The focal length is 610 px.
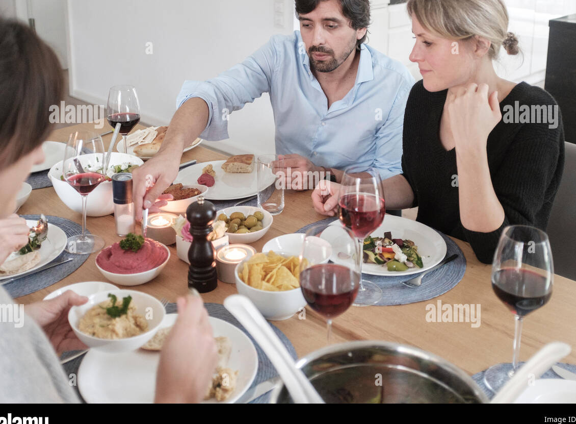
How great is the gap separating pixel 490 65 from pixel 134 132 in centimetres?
124

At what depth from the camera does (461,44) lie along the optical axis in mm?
1552

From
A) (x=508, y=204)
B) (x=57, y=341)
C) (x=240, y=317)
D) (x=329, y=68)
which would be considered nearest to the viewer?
(x=240, y=317)

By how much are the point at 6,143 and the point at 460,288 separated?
2.85 ft

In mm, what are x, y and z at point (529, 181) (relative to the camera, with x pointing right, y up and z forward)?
(570, 71, 1424)

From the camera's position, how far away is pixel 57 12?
19.2 ft

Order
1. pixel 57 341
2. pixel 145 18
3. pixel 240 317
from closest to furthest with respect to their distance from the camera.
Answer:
1. pixel 240 317
2. pixel 57 341
3. pixel 145 18

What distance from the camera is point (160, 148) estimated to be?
1663 millimetres

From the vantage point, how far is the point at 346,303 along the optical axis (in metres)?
0.92

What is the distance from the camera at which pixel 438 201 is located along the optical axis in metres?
1.70

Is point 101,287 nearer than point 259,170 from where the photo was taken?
Yes

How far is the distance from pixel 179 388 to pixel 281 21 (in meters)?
2.89

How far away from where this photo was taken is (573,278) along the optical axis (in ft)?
5.50

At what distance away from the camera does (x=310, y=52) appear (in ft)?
6.87

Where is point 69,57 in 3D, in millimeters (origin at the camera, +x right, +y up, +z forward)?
(-1892, 1331, 5299)

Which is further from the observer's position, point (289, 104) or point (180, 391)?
point (289, 104)

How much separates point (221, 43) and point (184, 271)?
2735mm

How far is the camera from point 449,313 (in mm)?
1142

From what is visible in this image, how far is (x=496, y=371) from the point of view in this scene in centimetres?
98

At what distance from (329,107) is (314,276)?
1366 mm

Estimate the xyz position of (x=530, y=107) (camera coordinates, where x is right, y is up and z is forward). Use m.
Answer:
(0.61, 0.26, 1.52)

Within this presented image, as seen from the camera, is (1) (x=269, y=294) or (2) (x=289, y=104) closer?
(1) (x=269, y=294)
